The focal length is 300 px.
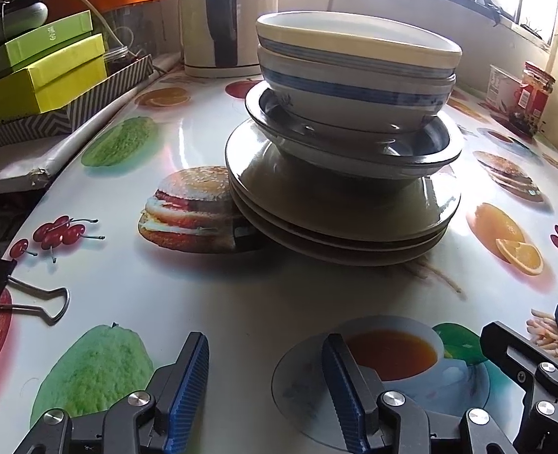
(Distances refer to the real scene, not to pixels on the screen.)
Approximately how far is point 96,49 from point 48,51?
75 mm

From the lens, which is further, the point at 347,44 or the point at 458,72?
the point at 458,72

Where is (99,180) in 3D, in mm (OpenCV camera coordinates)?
(-141, -41, 205)

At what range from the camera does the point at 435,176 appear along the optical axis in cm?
17.2

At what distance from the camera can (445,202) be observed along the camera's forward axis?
0.496ft

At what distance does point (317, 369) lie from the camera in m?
0.12

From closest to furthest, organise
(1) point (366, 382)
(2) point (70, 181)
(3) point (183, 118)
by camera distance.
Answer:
1. (1) point (366, 382)
2. (2) point (70, 181)
3. (3) point (183, 118)

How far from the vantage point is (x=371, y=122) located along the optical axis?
0.13 metres

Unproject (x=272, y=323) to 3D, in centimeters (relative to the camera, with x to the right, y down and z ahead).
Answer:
(-0.3, 4.4, 13.1)

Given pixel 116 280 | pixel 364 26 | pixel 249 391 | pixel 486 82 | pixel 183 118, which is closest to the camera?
pixel 249 391

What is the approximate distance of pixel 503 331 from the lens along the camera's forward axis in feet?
0.34

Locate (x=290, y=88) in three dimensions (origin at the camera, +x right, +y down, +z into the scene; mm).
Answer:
(6, -65, 129)

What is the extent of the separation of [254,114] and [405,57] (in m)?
0.08

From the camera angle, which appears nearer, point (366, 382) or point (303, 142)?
point (366, 382)

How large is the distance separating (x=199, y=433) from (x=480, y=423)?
10.1 cm

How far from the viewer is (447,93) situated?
4.71 inches

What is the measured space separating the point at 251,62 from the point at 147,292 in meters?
0.36

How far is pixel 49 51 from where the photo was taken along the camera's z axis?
26.0cm

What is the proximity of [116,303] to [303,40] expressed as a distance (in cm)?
15.2

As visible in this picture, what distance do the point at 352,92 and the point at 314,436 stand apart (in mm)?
141

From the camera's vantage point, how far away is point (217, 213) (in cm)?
18.1

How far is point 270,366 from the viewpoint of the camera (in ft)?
0.38
